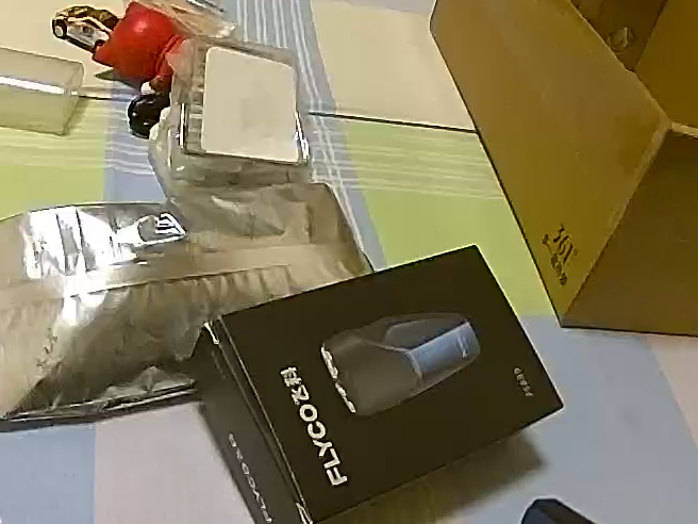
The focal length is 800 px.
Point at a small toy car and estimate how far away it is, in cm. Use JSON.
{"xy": [84, 22], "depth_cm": 50.0}
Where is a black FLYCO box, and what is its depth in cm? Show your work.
Position in the image: (378, 389)
Opposite edges: (325, 287), (415, 477)
Apparent size = √((415 − 325)² + (477 − 287)²) = 210 px
True size ≈ 7.7 cm
Distance = focal length × true size ÷ apparent size = 800 × 7.7 ÷ 210 = 29.3 cm
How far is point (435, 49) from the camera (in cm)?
60.5
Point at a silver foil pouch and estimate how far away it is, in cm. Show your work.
Position in the image: (81, 314)
Opposite edges: (138, 202), (177, 398)
Apparent size = √((177 − 138)² + (398 − 202)²) = 200 px
True size ≈ 8.0 cm
Distance = focal length × true size ÷ apparent size = 800 × 8.0 ÷ 200 = 32.0 cm
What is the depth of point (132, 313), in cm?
30.6
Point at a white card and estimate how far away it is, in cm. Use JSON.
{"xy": [243, 112], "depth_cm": 38.9}
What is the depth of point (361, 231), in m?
0.429
